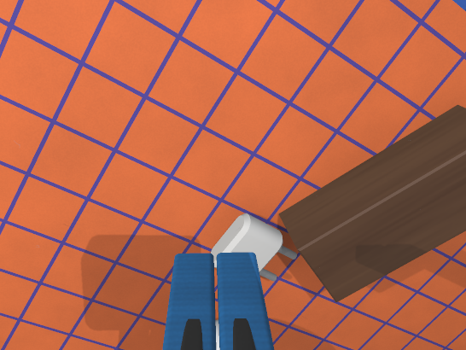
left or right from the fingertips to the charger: Right
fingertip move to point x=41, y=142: Left by 83 mm, up by 7 mm, forward by 83 mm
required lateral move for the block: Right
